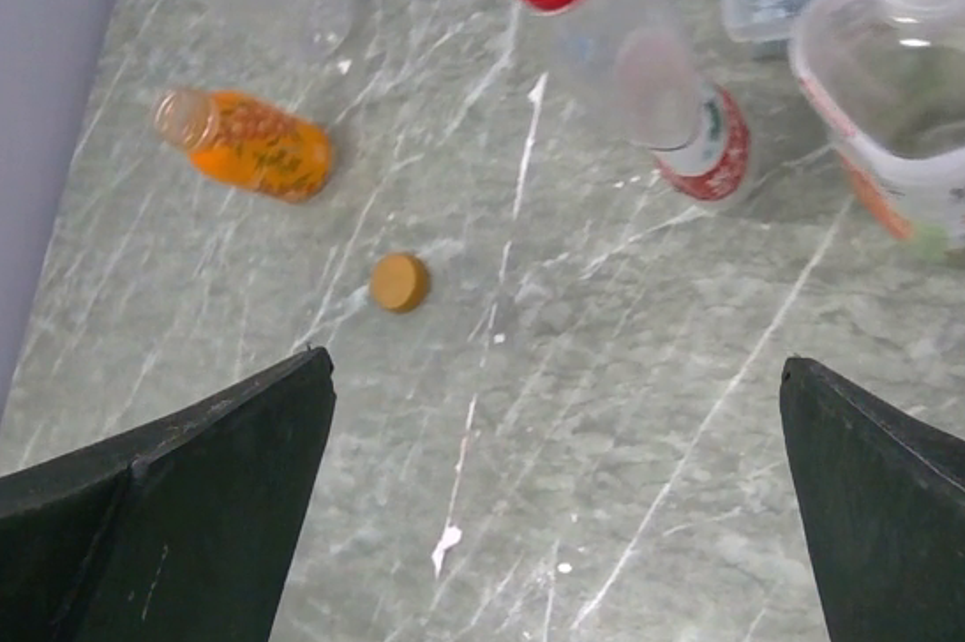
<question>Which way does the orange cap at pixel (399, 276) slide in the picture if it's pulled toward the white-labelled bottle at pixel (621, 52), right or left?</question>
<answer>Right</answer>
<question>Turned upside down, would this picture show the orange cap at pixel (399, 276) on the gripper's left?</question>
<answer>No</answer>
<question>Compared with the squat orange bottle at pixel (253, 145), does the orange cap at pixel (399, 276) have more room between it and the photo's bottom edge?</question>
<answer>No</answer>
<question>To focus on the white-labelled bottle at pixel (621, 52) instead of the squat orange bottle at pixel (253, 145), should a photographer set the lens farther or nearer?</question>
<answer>Nearer</answer>
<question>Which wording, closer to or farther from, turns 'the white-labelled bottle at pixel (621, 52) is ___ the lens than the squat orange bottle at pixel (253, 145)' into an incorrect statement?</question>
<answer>Farther from</answer>
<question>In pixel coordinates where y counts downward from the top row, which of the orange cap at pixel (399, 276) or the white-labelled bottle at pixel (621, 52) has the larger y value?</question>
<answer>The orange cap</answer>
